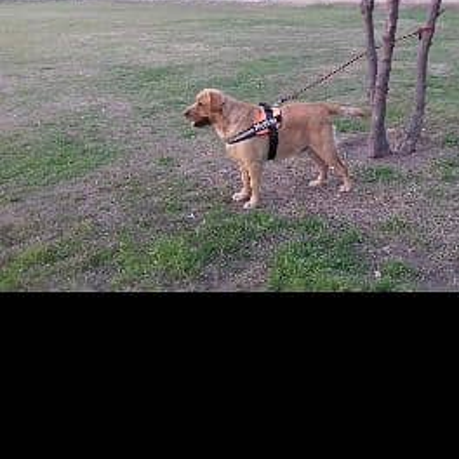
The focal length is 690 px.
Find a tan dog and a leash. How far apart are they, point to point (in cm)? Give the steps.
Tan dog: pixel (289, 138), depth ~ 390.2 cm
Leash: pixel (275, 119), depth ~ 386.5 cm
Gap across the image ~ 13.1 cm
Depth gap = 390.2 - 386.5 = 3.7 cm
Straight-line distance = sqrt(gap across the image**2 + depth gap**2) = sqrt(13.1**2 + 3.7**2) = 13.6 cm
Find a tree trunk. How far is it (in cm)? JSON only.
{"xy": [385, 61], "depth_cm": 400.4}
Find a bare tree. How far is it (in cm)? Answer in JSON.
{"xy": [425, 54], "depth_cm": 390.2}
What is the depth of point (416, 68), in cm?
381.2
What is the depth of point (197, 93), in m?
3.49
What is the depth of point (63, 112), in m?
3.23
